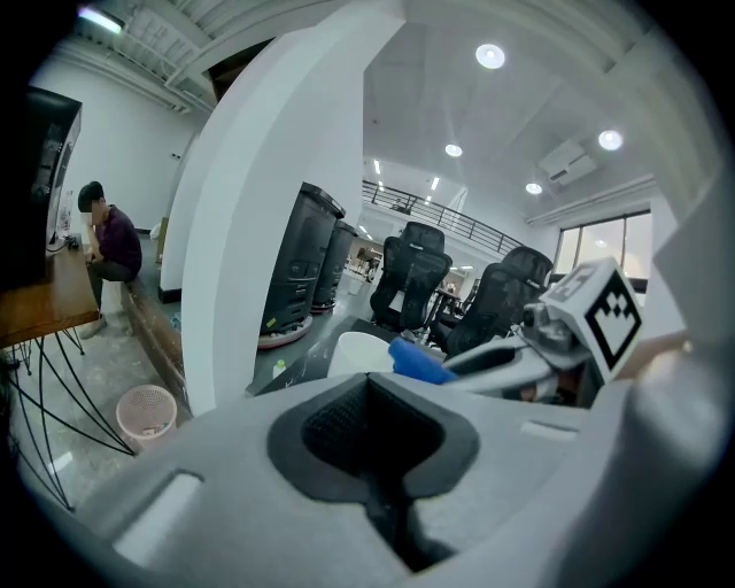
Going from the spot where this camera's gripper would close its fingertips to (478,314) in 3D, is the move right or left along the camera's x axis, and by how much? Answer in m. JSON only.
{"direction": "right", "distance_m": 0.631}

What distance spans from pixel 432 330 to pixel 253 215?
1262 mm

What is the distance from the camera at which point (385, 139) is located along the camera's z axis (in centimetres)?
462.1

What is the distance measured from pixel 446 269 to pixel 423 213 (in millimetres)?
5674

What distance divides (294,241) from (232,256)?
1.683 ft

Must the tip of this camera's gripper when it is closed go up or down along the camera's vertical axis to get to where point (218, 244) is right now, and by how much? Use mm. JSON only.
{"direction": "up", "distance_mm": 184}

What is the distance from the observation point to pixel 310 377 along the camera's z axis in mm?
221

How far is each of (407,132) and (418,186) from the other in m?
1.93

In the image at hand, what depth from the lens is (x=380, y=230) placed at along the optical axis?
19.449 feet

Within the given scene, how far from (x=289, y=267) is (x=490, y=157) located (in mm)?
6689

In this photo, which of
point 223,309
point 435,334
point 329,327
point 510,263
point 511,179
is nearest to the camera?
point 223,309

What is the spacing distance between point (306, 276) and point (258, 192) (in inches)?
28.50

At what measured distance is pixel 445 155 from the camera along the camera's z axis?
4.52m

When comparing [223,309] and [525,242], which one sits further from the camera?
[525,242]

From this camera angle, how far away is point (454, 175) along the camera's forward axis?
492.0cm

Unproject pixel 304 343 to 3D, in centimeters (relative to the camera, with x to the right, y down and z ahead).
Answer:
(-48.0, 39.4, 124.1)

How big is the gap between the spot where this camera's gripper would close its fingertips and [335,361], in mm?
83

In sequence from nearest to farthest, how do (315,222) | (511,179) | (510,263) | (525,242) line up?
(510,263), (315,222), (511,179), (525,242)

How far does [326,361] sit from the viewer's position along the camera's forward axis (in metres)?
0.27

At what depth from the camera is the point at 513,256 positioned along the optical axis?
0.77m

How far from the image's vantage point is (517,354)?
12.4cm

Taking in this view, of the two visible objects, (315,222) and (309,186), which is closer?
(309,186)

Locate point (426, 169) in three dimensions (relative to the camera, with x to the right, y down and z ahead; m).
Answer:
(2.009, -4.242, 5.083)

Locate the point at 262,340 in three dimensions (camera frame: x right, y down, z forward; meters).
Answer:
(-0.629, 0.288, 0.918)

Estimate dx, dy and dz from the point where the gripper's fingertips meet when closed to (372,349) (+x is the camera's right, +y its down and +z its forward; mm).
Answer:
(-2, 23, 113)

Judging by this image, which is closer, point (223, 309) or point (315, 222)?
point (223, 309)

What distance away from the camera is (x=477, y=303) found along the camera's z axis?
2.933ft
